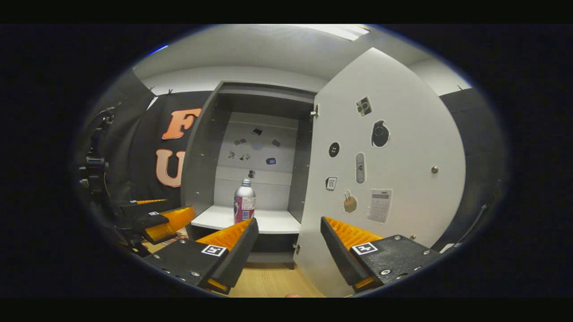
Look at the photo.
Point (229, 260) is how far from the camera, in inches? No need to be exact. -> About 2 inches from the camera.
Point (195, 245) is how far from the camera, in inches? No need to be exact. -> About 2 inches from the camera.
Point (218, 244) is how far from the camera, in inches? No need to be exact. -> About 3 inches from the camera.
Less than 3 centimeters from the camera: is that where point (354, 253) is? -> no
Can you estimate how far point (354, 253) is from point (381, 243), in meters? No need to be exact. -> Just about 0.02 meters.
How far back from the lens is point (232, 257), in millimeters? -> Somewhere near 61 millimeters.
